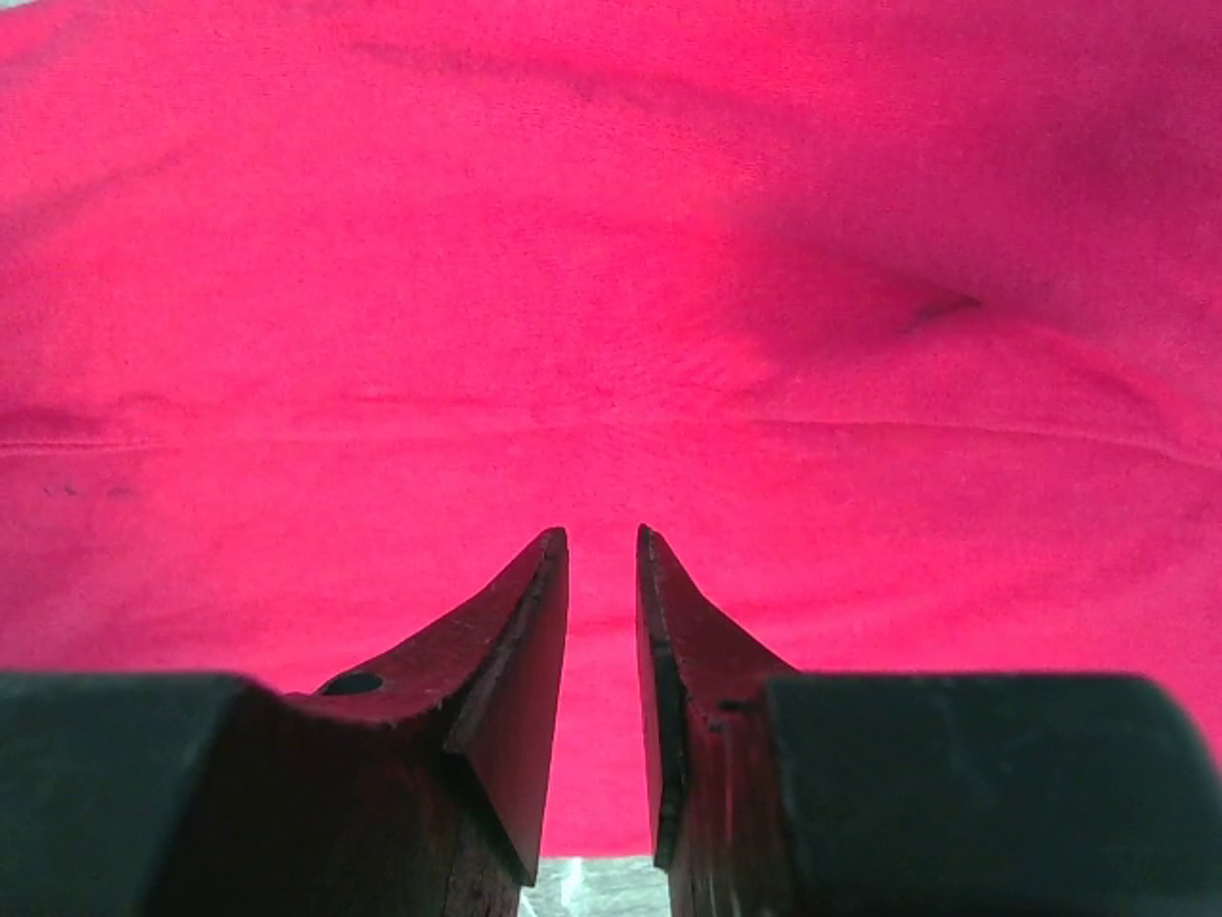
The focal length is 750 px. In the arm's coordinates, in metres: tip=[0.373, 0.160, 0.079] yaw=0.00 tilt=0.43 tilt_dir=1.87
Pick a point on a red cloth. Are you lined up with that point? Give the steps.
Red cloth: at (384, 287)
Where the gripper would land: (640, 418)
Error right in the image ≈ -0.067 m
Error up in the image ≈ 0.035 m
Image right, in the arm's axes = (cos(yaw), sin(yaw)) = (cos(0.00), sin(0.00)) = (1.000, 0.000)
Image up, in the arm's axes = (-sin(yaw), cos(yaw)) = (0.000, 1.000)
Move = error right × image right + error up × image up = -0.067 × (1.000, 0.000) + 0.035 × (0.000, 1.000) = (-0.067, 0.035) m
New position = tip + move = (0.373, 0.160) + (-0.067, 0.035) = (0.306, 0.195) m
Length of the move = √((-0.067)² + 0.035²) = 0.076 m
Lined up (within 0.02 m)? 0.076 ≥ 0.02, so no
